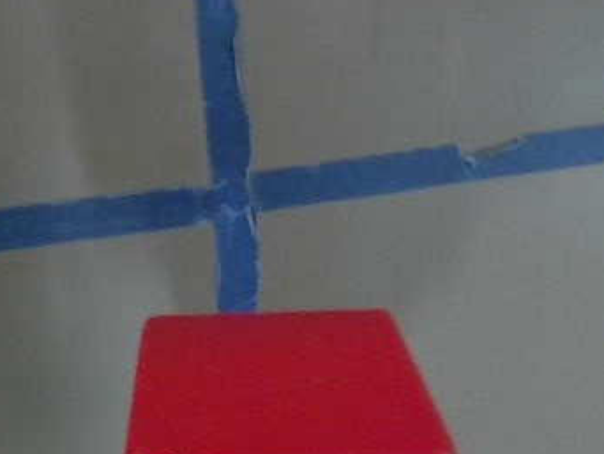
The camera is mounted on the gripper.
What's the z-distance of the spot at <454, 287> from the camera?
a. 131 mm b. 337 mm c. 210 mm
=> c
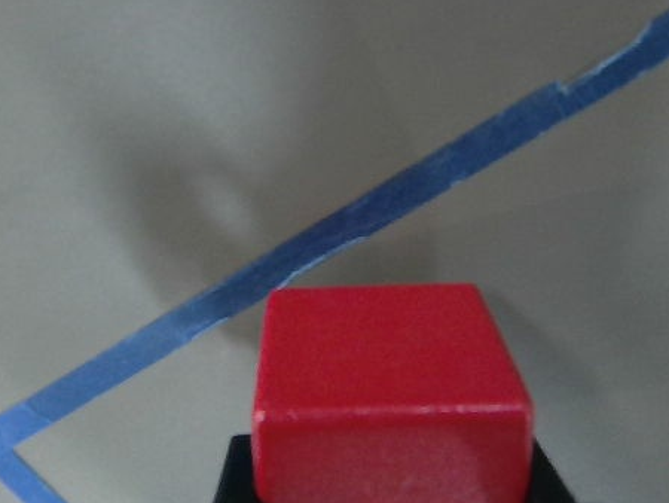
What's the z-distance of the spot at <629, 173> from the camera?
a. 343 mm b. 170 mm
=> b
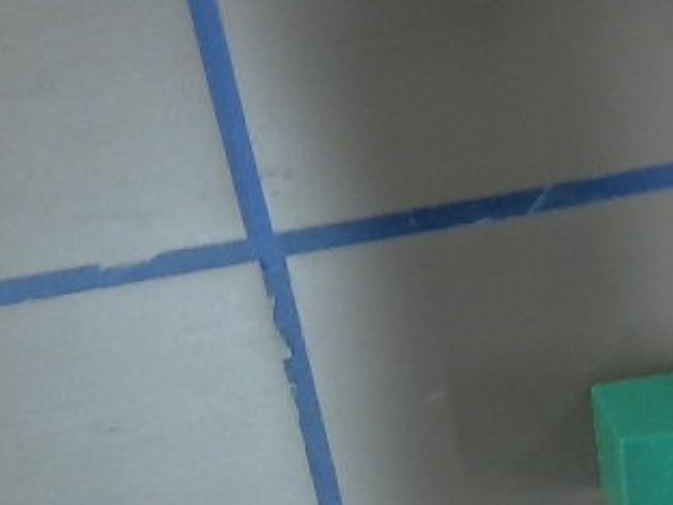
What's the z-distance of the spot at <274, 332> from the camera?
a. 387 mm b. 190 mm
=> a
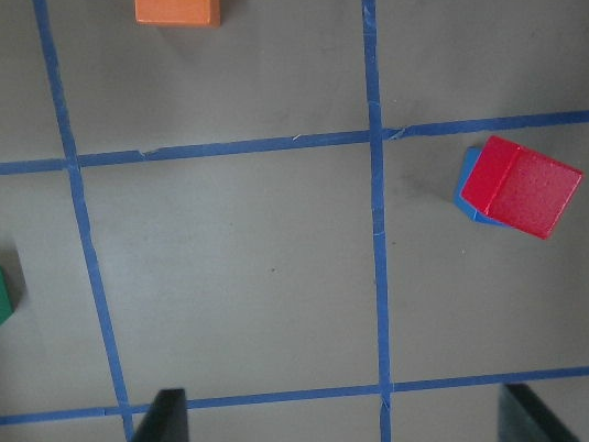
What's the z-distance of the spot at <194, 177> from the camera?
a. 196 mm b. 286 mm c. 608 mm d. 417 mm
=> d
